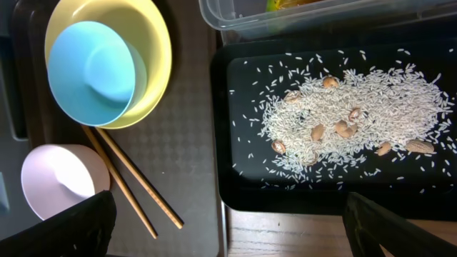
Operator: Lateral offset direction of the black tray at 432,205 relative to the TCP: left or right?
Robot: Right
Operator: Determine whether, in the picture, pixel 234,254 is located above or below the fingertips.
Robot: Below
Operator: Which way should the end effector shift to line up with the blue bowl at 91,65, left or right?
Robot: Left
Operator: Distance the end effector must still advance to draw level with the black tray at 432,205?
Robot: Approximately 12.2 cm
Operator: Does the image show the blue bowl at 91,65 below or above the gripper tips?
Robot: Above
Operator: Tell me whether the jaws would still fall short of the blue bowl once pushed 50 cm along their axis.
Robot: No
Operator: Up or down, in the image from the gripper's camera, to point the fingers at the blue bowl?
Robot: Up
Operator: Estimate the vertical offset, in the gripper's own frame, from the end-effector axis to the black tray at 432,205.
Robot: 11.1 cm down
